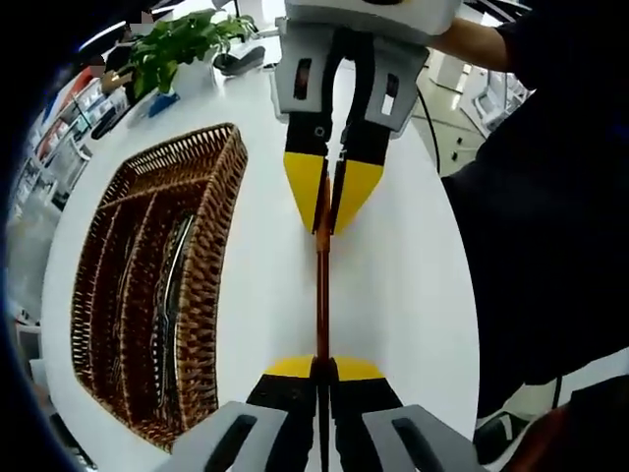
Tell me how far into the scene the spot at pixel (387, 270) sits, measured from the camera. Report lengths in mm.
185
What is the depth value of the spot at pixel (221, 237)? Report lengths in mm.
184
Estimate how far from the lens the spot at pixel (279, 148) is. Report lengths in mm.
248
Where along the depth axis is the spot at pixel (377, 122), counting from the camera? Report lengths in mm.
89
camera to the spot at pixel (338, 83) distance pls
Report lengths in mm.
345
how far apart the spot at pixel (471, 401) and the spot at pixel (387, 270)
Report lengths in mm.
172
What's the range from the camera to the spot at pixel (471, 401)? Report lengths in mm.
131
